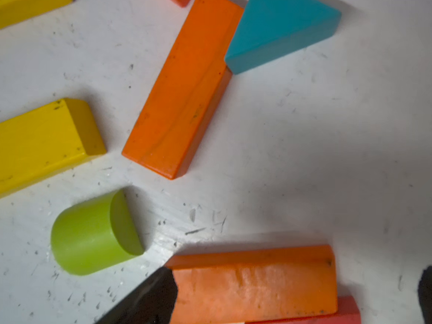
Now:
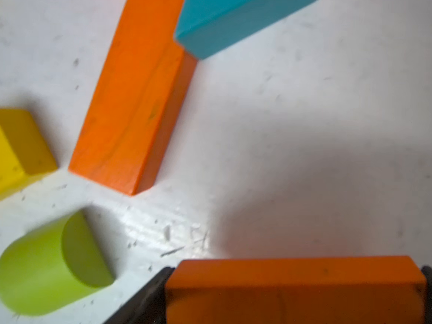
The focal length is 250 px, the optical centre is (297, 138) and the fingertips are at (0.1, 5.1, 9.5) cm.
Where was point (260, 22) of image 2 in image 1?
[286, 50]
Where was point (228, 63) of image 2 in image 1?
[256, 79]
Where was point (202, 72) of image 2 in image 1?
[234, 84]
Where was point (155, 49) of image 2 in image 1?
[203, 64]
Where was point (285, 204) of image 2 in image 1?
[293, 198]
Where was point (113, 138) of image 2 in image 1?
[162, 131]
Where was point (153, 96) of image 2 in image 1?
[198, 100]
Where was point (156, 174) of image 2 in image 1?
[189, 164]
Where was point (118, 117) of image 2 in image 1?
[167, 115]
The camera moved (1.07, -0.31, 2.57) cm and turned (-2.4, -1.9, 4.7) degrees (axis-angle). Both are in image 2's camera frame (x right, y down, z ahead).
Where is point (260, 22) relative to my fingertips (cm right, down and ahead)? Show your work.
Same point in image 1: (286, 50)
Lens distortion: small
Without the rotation = (286, 50) rotated by (2.4, 1.9, -4.7) degrees = (286, 39)
Parallax in x = 286 - 260 = 26 px
Pixels from centre = 286 - 297 = -11 px
Depth = (focal length * move right - pixels from centre * move ahead) / parallax = (250 * 1.07 - (-11) * 2.57) / 26 = (267.5 - (-28.27)) / 26 = 295.77 / 26 = 11.4 cm
Right of the camera ~ -1.7 cm
Down from the camera ~ -4.9 cm
From the fingertips = (right, down, depth) - fingertips = (-1.7, -4.9, 11.4) - (0.1, 5.1, 9.5) = (-1.8, -10.0, 1.9) cm
If I closed now, would that point be between the fingertips? no
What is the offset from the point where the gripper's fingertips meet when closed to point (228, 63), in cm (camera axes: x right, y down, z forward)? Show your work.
Same point in image 1: (256, 79)
Lens distortion: small
Without the rotation = (256, 79) rotated by (2.4, 1.9, -4.7) degrees = (259, 71)
Parallax in x = 259 - 228 = 31 px
Pixels from centre = 259 - 297 = -38 px
Depth = (focal length * move right - pixels from centre * move ahead) / parallax = (250 * 1.07 - (-38) * 2.57) / 31 = (267.5 - (-97.66)) / 31 = 365.16 / 31 = 11.8 cm
Right of the camera ~ -3.3 cm
Down from the camera ~ -3.3 cm
From the fingertips = (right, down, depth) - fingertips = (-3.3, -3.3, 11.8) - (0.1, 5.1, 9.5) = (-3.4, -8.4, 2.3) cm
If I closed now, would that point be between the fingertips? no
